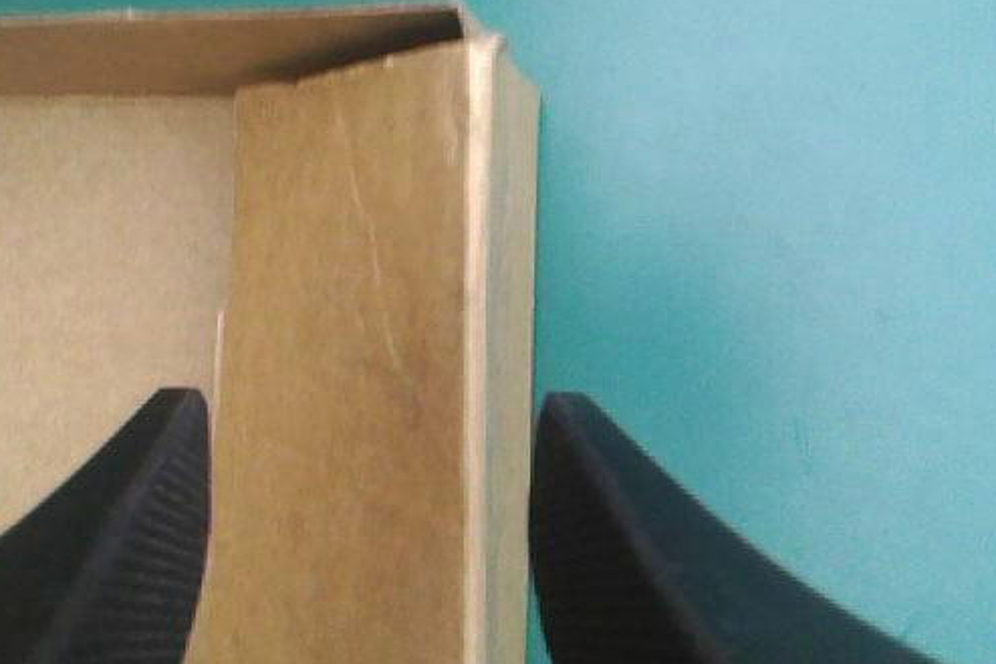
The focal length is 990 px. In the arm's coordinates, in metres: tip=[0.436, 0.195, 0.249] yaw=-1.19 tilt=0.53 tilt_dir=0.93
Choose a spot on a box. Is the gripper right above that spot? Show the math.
Box: at (1, 227)
Spot straight below the gripper: (476, 395)
Offset right in the image ≈ -0.168 m
Offset up in the image ≈ 0.036 m
Image right, in the arm's axes = (cos(yaw), sin(yaw)) = (cos(-1.19), sin(-1.19)) = (0.372, -0.928)
Image up, in the arm's axes = (-sin(yaw), cos(yaw)) = (0.928, 0.372)
Move = offset right × image right + offset up × image up = -0.168 × (0.372, -0.928) + 0.036 × (0.928, 0.372) = (-0.029, 0.169) m
Target = tip + move = (0.436, 0.195) + (-0.029, 0.169) = (0.407, 0.364) m
Distance to move = √((-0.029)² + 0.169²) = 0.171 m
Lined up (within 0.02 m)? 0.171 ≥ 0.02, so no
